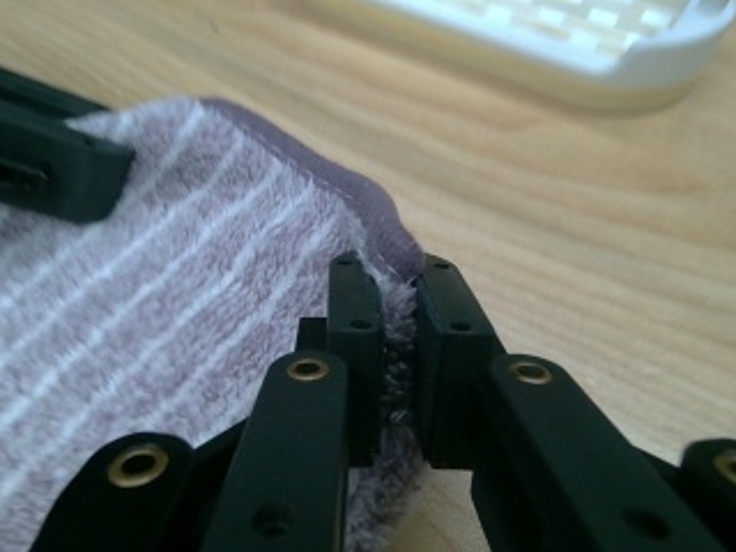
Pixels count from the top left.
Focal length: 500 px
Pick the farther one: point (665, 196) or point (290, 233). point (665, 196)
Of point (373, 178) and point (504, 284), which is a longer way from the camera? point (373, 178)
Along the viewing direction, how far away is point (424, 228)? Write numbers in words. one hundred forty-five millimetres
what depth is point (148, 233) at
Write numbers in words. one hundred twenty-seven millimetres
